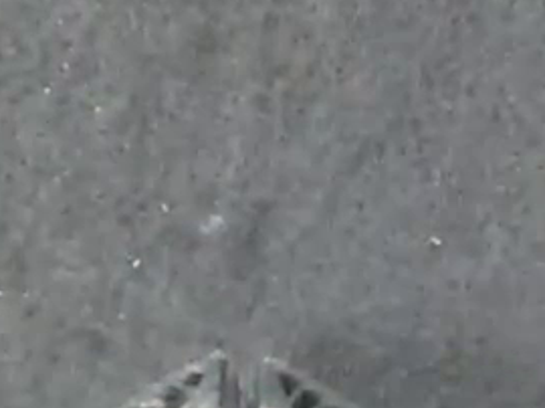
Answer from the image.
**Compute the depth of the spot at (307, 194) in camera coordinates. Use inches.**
Roughly 6.4 in.

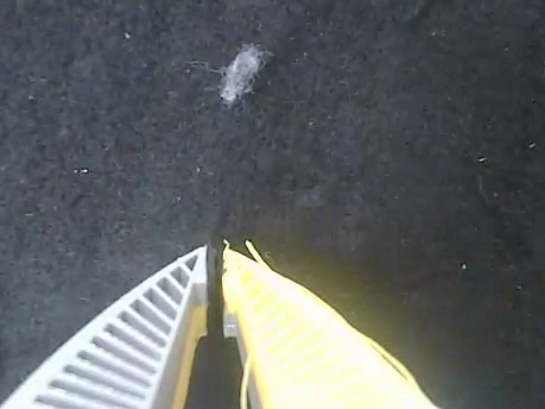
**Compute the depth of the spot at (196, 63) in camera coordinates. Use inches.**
Roughly 5.7 in.

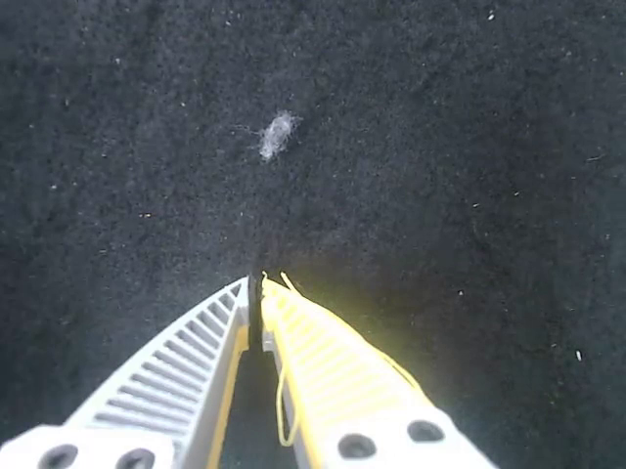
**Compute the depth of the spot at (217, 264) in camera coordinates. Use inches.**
Roughly 5.8 in.

